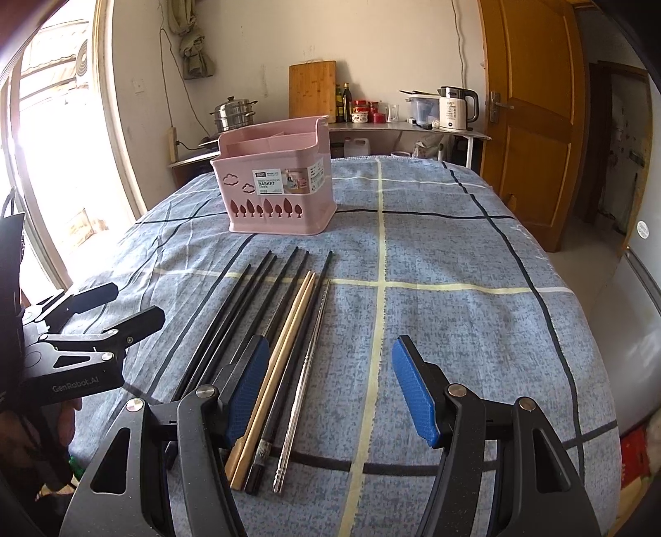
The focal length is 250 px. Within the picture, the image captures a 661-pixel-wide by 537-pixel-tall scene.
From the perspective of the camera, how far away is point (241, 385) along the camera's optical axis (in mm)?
79

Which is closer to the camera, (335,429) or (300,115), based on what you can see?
(335,429)

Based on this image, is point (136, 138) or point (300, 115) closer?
point (136, 138)

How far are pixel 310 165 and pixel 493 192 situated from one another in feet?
1.23

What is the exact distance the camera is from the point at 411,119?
1.25 meters

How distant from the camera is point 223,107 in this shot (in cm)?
115.3

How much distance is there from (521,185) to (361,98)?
3.702ft

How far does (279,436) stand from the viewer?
132 millimetres

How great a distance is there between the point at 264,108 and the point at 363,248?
1.68m

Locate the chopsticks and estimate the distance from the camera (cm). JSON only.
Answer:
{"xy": [289, 331], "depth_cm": 19.7}

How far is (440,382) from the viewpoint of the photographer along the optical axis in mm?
79

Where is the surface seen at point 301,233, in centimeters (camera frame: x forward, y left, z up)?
(31.9, 3.4, 5.6)

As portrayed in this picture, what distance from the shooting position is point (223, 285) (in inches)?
9.95

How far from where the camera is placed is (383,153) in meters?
1.50

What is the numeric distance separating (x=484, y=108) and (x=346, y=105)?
2.778 feet

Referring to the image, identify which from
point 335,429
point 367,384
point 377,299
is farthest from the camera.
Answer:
point 377,299

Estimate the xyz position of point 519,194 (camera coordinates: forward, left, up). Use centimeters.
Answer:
(117.3, -116.7, 50.8)

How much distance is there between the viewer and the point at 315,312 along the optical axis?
212 millimetres
